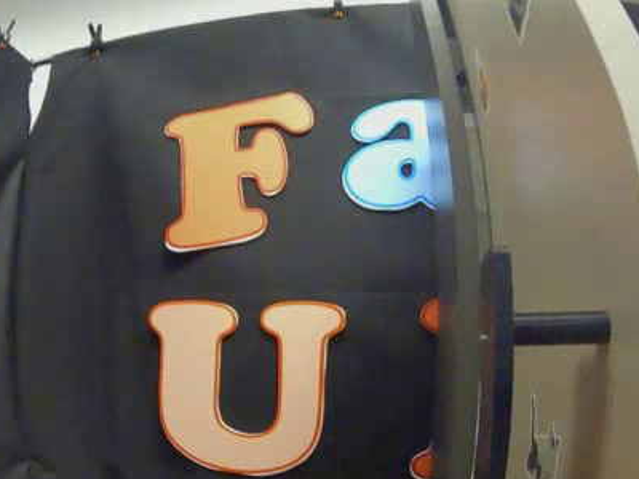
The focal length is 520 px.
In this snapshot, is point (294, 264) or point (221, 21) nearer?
point (294, 264)

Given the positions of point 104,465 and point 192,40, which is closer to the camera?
point 104,465

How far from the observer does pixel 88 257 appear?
2.834ft

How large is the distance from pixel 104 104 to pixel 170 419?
2.418 feet

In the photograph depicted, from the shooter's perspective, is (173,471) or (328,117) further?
(328,117)

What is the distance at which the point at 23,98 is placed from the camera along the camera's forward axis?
36.59 inches

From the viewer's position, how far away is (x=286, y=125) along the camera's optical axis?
89.6cm

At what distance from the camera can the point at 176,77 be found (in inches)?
38.36

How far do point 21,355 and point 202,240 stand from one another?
1.287ft

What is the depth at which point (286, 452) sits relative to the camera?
2.439 ft

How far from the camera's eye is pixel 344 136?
0.867m

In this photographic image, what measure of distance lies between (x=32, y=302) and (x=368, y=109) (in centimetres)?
70.8

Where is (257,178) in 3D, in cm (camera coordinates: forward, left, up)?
(87.2, 10.3, 12.2)

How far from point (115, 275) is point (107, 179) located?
0.721ft

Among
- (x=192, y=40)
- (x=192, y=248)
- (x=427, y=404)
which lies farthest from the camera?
(x=192, y=40)

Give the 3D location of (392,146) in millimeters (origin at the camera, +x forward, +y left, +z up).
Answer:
(839, -124, 178)

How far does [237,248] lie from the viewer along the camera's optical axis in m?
0.841

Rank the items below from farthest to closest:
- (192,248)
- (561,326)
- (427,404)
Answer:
(192,248) → (427,404) → (561,326)

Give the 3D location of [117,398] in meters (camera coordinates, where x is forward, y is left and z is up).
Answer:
(0.812, 0.354, -0.318)

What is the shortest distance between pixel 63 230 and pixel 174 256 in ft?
0.749

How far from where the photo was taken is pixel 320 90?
0.910m

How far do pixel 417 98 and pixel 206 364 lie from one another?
0.638 m

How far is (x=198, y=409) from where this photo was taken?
2.538 feet
